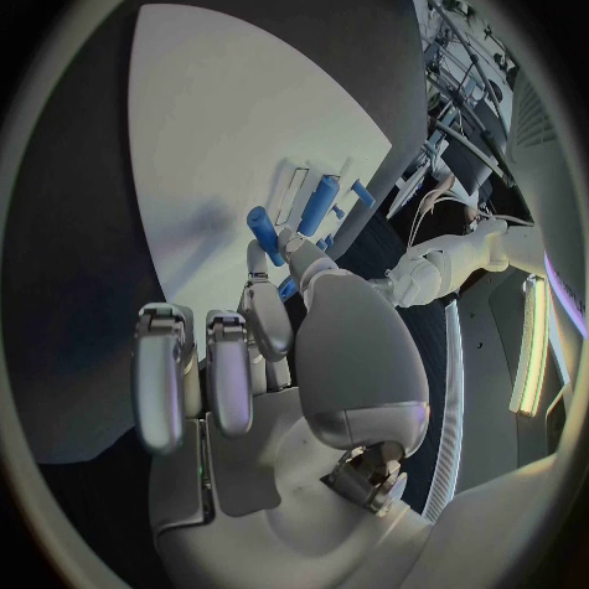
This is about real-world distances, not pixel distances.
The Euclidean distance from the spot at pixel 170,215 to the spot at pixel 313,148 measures 13.1 cm.
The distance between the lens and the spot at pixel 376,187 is 38.9 cm.
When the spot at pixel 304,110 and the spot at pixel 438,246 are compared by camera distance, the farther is the spot at pixel 438,246.
